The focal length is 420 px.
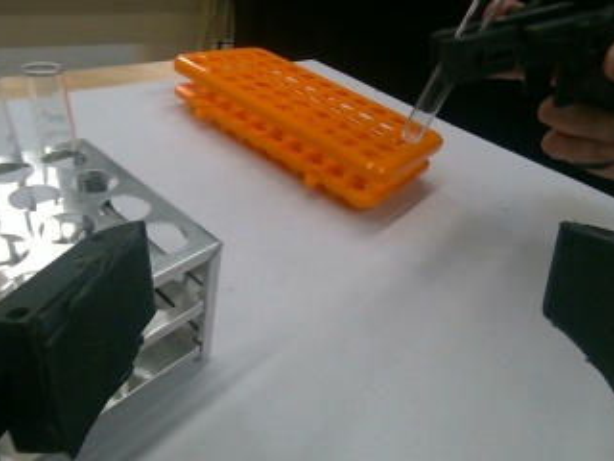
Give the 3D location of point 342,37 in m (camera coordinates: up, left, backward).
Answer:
(0.598, -0.110, -1.287)

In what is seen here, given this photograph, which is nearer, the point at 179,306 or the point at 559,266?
the point at 559,266

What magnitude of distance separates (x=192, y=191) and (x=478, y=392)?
234 millimetres

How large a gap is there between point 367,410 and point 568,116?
20.5cm

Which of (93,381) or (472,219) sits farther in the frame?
(472,219)

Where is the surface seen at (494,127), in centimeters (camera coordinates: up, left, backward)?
(25.1, -45.6, -101.4)

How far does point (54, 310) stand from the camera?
0.06 meters

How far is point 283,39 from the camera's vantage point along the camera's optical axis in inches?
56.47

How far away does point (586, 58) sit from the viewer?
21.3 centimetres

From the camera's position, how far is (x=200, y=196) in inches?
12.32

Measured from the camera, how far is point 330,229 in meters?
0.32

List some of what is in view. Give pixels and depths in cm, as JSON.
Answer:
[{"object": "metal rack", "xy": [177, 260], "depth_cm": 15.3}, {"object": "tube", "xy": [430, 100], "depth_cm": 24.0}]

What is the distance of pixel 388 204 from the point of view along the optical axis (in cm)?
36.2

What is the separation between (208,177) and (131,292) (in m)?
0.27

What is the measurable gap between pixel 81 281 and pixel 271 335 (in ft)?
0.55

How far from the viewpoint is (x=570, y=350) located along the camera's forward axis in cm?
26.7

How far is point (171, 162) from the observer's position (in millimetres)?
340

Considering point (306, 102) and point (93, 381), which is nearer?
point (93, 381)
